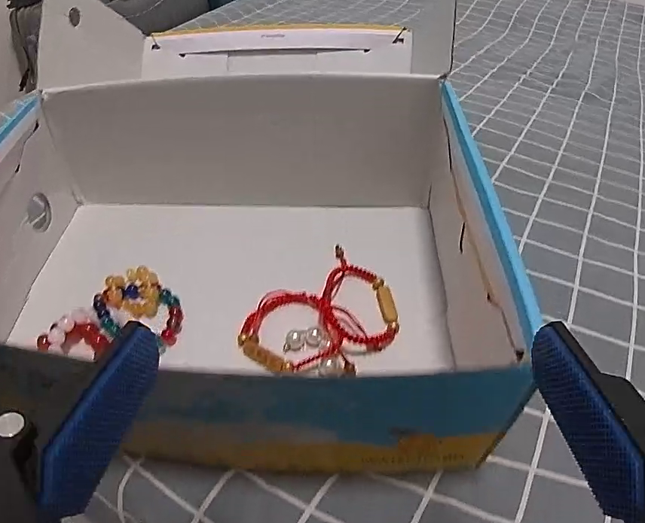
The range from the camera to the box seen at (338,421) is 18 cm.
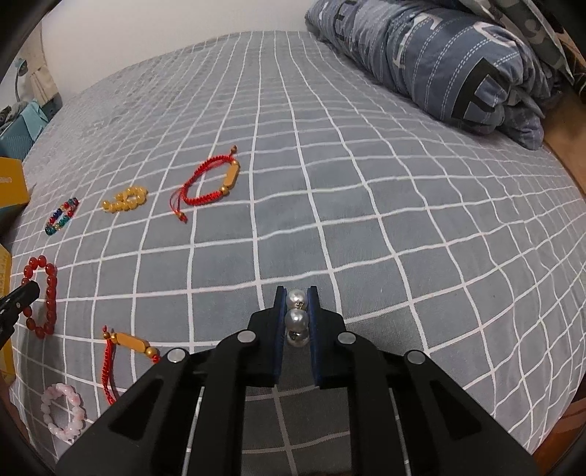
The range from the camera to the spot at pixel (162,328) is 12 cm.
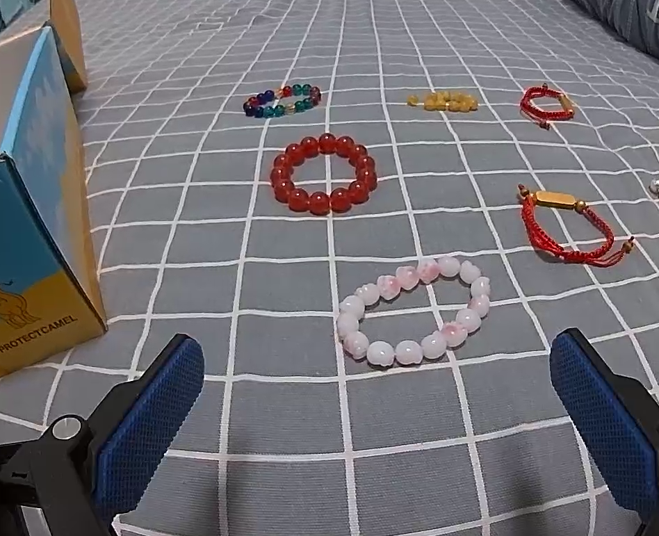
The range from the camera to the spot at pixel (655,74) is 45 cm.
